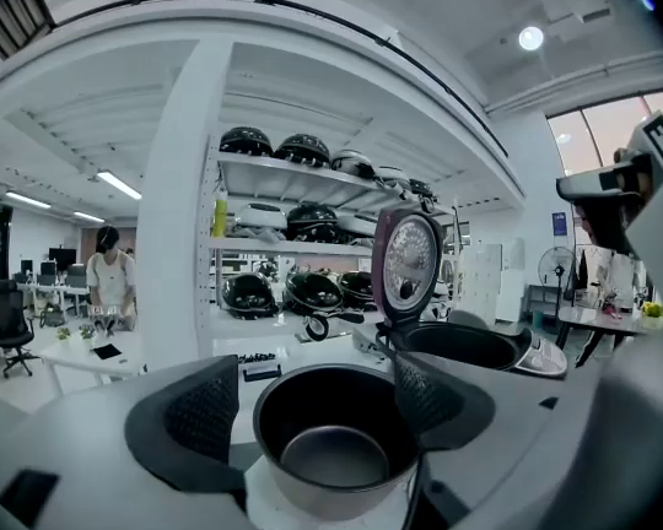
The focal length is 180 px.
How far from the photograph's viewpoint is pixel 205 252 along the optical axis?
0.720 m

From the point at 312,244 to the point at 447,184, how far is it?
10.955 feet

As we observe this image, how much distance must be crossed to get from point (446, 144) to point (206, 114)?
2.254 meters

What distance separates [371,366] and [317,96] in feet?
7.742

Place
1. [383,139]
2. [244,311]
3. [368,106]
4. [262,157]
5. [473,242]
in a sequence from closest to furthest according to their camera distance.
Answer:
[262,157] < [244,311] < [368,106] < [383,139] < [473,242]

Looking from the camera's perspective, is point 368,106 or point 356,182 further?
point 368,106

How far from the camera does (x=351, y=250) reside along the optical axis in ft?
3.469

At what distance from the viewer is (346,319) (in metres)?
1.011

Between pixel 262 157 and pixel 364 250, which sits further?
pixel 364 250

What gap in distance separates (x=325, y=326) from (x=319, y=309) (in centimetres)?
13.2

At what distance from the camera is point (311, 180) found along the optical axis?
1064 mm

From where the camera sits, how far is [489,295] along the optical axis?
348.8 cm

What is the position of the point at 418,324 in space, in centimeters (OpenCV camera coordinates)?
(22.3, 15.1, 44.3)

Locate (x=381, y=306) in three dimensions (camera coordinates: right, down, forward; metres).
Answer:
(0.109, 0.089, 0.395)

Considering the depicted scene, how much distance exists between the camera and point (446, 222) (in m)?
5.140

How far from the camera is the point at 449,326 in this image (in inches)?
16.36

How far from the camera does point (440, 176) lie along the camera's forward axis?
2921mm

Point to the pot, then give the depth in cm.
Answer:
(335, 439), 28.2 cm
